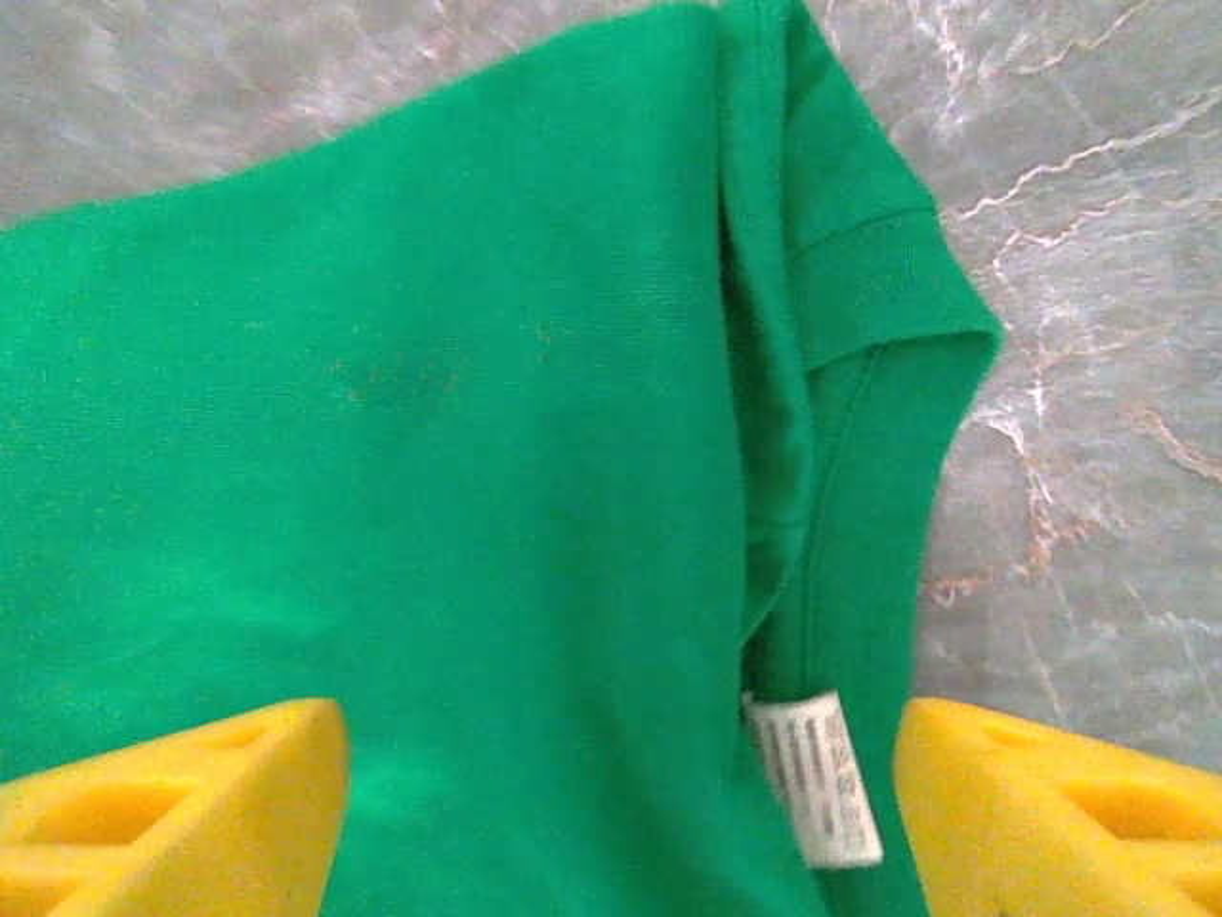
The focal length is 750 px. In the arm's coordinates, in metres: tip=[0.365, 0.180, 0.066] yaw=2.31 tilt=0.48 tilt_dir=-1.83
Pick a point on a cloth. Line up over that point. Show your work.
Cloth: pixel (440, 478)
Where the gripper would land: (665, 666)
Gap right in the image ~ -0.040 m
Gap up in the image ~ 0.029 m
Image right, in the arm's axes = (cos(yaw), sin(yaw)) = (cos(2.31), sin(2.31)) = (-0.674, 0.739)
Image up, in the arm's axes = (-sin(yaw), cos(yaw)) = (-0.739, -0.674)
Move = gap right * image right + gap up * image up = -0.040 * (-0.674, 0.739) + 0.029 * (-0.739, -0.674) = (0.006, -0.049) m
Target = tip + move = (0.365, 0.180) + (0.006, -0.049) = (0.371, 0.131) m
Distance to move = sqrt(0.006**2 + (-0.049)**2) = 0.049 m
Lined up before the move (within 0.02 m)? 0.049 >= 0.02, so no
